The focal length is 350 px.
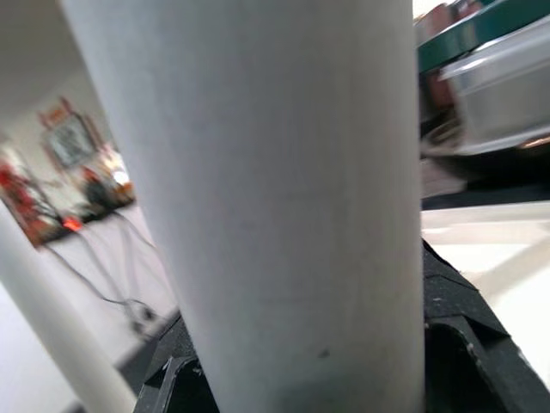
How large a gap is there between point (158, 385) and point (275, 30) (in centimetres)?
6.4

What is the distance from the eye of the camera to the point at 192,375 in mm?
64

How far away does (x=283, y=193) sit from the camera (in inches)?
1.95

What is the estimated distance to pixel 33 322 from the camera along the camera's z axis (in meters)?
0.332

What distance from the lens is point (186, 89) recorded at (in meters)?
0.045

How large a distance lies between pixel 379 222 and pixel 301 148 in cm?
1.7

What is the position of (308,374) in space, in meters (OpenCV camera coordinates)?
(0.006, 0.030, 0.061)

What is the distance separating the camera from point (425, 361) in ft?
0.213

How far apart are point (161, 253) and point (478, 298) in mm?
60

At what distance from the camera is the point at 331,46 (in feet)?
0.145

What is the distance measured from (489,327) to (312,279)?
1.35 inches

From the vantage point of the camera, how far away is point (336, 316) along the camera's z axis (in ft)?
0.189

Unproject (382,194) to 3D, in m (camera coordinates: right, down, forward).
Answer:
(0.016, -0.001, 0.053)

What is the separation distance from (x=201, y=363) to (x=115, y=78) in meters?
0.049

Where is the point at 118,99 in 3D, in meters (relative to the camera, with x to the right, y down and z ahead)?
(-0.022, -0.015, 0.049)

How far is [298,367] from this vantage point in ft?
0.198

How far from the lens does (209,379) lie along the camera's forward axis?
0.207 feet

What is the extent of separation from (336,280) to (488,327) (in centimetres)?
3.0
